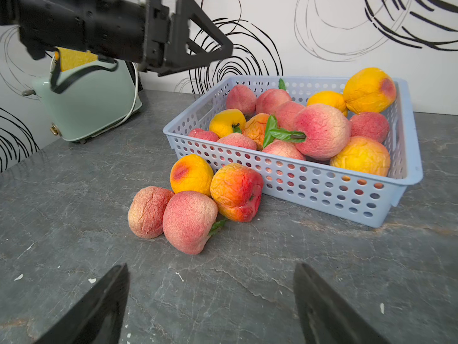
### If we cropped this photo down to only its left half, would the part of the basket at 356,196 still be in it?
no

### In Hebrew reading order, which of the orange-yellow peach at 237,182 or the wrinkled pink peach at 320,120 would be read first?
the wrinkled pink peach

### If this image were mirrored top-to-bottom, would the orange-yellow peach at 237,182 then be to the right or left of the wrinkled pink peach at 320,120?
left

